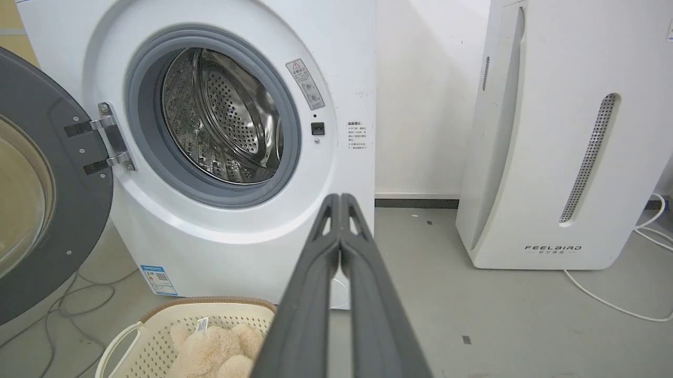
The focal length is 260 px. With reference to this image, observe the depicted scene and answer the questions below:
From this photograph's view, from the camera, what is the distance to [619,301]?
23.76 inches

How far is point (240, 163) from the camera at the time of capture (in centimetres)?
87.8

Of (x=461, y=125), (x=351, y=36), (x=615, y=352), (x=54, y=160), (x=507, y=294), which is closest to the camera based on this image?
(x=351, y=36)

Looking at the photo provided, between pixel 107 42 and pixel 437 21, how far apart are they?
0.807 metres

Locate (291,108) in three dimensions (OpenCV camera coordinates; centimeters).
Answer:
(-7.4, -13.0, 43.3)

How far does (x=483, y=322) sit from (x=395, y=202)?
52.8 centimetres

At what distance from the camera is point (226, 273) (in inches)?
24.29

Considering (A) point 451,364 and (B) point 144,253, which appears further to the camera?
(B) point 144,253

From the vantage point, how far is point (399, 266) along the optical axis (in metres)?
0.787

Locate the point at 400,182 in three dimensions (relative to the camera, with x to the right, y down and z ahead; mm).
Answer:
(254, -16, 1010)

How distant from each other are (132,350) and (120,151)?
0.384 meters

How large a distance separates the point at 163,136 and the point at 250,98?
327 millimetres

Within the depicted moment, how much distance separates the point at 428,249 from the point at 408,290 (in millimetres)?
193

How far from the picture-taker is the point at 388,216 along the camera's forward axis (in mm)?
1031

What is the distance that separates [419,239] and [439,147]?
334 mm

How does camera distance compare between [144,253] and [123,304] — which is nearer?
[144,253]

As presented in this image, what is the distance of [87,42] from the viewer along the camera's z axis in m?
0.408

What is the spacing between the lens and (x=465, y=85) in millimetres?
823

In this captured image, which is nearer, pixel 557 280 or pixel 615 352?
pixel 615 352

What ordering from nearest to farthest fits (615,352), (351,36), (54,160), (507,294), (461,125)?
(351,36) → (54,160) → (615,352) → (507,294) → (461,125)

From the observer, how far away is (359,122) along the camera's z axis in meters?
0.411

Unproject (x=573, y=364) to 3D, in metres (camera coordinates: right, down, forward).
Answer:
(0.486, 0.365, 0.499)

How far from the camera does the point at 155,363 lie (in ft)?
1.654
